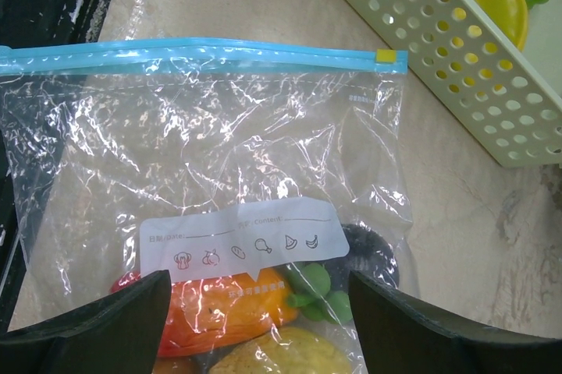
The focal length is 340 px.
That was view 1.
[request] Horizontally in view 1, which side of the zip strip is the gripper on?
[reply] right
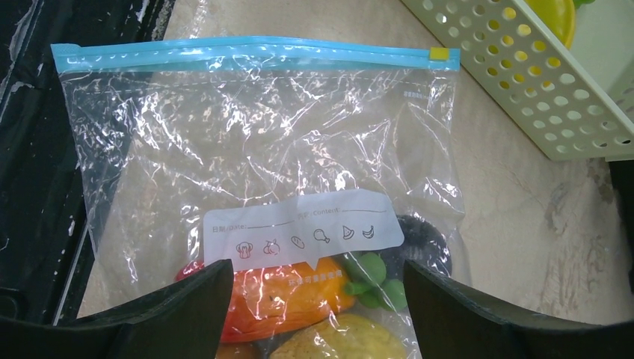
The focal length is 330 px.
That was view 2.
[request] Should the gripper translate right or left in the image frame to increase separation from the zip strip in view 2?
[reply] right
